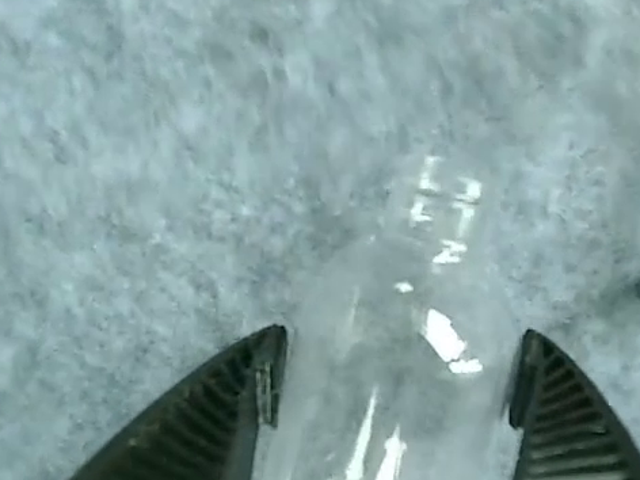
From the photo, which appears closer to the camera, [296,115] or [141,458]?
[141,458]

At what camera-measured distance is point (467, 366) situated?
12.9 cm

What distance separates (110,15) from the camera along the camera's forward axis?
0.111 metres

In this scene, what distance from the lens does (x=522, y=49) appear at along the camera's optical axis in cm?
11.3

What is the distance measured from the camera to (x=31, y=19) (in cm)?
11.2

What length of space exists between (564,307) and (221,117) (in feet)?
0.269

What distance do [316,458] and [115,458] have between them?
0.200ft

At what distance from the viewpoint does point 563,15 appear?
110 mm

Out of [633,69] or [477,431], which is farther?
[477,431]

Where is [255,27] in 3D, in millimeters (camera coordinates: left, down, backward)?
(12, -39, -112)

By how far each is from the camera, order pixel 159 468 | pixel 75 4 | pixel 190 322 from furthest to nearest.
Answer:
pixel 190 322, pixel 75 4, pixel 159 468

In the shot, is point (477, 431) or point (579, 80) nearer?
point (579, 80)

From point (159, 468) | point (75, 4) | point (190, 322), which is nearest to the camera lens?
point (159, 468)

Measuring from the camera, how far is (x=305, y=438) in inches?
5.37

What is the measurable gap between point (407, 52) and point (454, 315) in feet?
0.175

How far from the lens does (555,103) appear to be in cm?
11.6

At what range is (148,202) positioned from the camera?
4.86 inches

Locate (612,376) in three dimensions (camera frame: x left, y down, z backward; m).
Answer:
(-0.065, 0.031, -0.135)

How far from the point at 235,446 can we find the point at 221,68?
6.7 centimetres

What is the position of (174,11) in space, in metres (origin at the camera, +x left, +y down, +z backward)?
(0.026, -0.041, -0.111)

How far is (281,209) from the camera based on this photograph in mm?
123

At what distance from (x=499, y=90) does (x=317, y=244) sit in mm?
47

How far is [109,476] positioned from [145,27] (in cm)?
7.6
